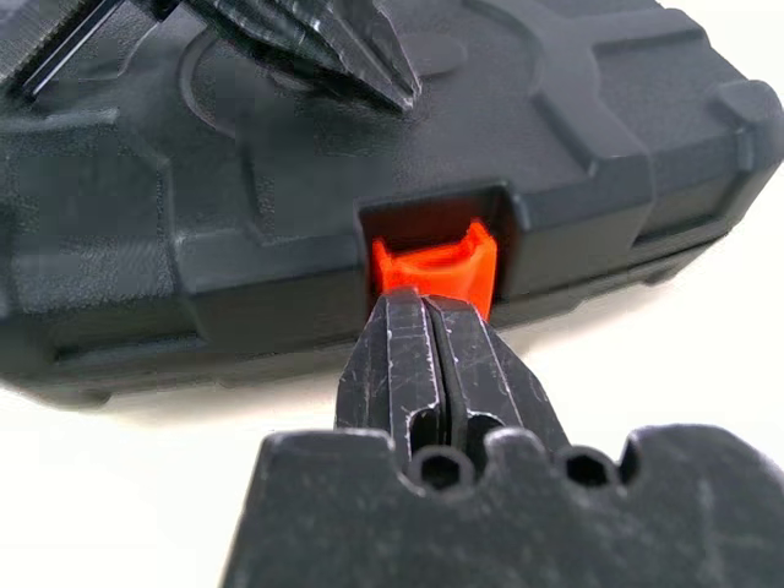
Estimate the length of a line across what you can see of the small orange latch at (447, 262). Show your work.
Physical size ≈ 3.0 cm
Endpoints: (373, 247), (495, 272)
Size in the image = √((495 − 373)² + (272 − 247)²) = 125 px
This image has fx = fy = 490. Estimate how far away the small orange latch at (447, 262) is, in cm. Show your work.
Depth = focal length × physical size / size in the image = 490 × 3.0 / 125 = 11.8 cm
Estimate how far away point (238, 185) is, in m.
0.11
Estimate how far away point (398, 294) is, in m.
0.10
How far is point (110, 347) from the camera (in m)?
0.11
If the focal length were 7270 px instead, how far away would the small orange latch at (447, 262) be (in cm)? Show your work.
Depth = focal length × physical size / size in the image = 7270 × 3.0 / 125 = 174.5 cm
